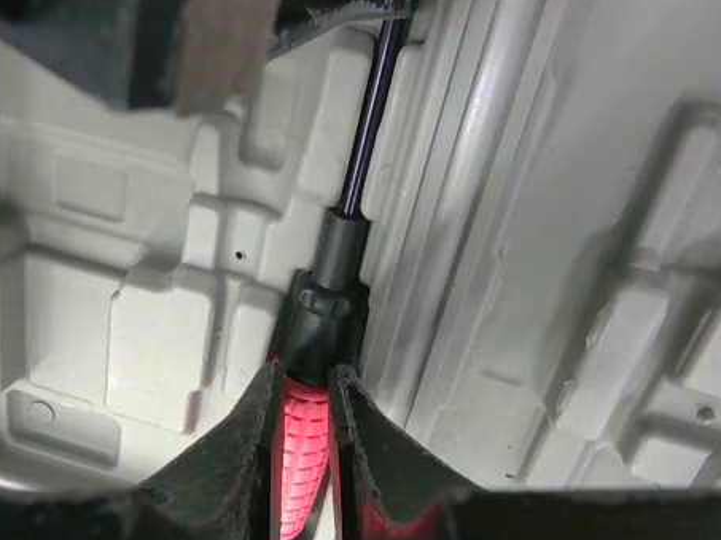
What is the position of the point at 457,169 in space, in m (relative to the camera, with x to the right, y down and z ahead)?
(0.022, -0.023, 0.147)

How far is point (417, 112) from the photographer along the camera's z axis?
0.470ft

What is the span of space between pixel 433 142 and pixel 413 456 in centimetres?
7.9

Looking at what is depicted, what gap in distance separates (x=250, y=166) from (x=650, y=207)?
0.090 m

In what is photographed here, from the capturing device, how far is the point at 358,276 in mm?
153

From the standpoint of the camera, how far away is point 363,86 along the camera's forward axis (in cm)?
13.7

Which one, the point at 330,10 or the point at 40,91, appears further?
the point at 40,91

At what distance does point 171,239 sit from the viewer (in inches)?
6.52

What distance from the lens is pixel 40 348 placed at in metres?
0.178

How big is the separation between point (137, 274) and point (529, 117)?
102 mm

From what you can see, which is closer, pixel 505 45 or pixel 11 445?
pixel 505 45

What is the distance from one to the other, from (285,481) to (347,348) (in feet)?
0.128

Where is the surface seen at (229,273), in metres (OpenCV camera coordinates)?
(-0.033, 0.001, 0.157)

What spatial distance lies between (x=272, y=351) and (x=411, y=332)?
1.40 inches

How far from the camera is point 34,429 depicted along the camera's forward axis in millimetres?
193

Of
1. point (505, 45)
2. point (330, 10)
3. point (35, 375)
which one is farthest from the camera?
point (35, 375)

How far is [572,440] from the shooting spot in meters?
0.160

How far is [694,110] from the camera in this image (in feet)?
0.448

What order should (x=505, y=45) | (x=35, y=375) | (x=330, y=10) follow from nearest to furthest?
(x=330, y=10), (x=505, y=45), (x=35, y=375)

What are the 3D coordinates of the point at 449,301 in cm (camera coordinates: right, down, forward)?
(2.2, 0.8, 15.8)

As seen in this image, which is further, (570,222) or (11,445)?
(11,445)

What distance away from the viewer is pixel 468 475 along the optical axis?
0.177 m

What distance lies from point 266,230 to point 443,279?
0.148 ft
